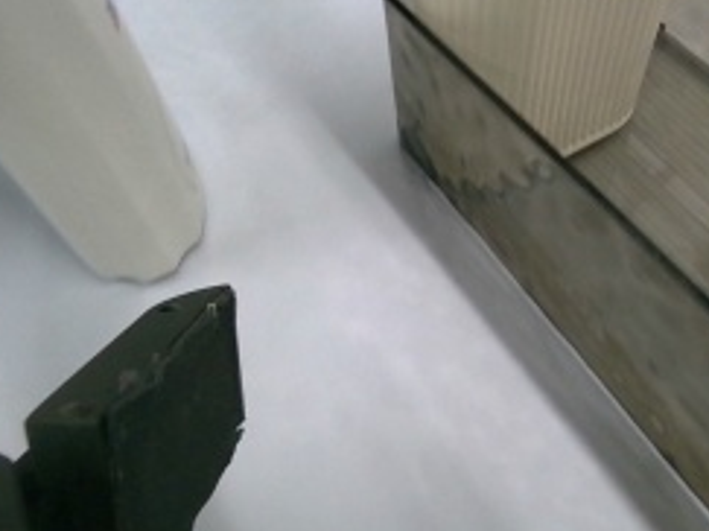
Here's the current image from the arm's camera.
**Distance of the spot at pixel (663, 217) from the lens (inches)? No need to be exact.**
9

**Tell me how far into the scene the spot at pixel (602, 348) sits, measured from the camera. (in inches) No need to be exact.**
8

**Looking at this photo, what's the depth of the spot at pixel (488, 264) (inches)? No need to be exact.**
9

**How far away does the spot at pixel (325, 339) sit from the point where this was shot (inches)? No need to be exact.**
9

